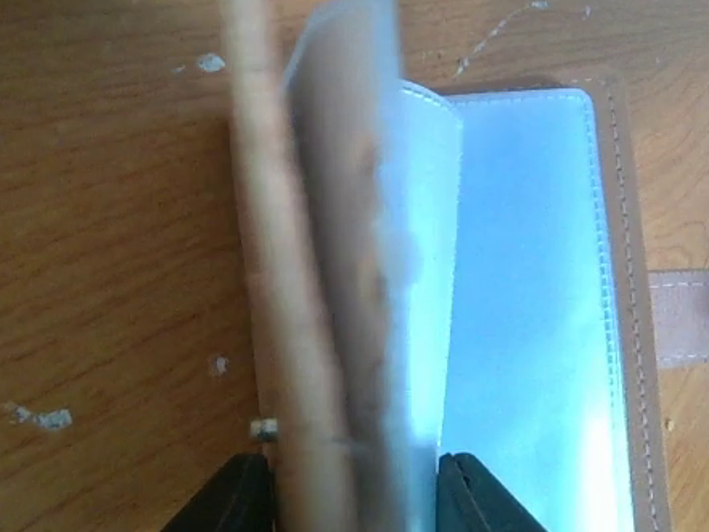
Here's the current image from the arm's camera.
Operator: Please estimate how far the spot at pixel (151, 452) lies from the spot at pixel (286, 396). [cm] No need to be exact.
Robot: 3 centimetres
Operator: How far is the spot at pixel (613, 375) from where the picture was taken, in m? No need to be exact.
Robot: 0.12 metres
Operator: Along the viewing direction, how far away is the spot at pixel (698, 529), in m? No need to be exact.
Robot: 0.28 metres
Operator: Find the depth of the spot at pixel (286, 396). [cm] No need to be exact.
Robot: 10 centimetres
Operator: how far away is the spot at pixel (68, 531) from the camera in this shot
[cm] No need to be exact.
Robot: 10 centimetres
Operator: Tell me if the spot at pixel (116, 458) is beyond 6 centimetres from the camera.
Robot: yes
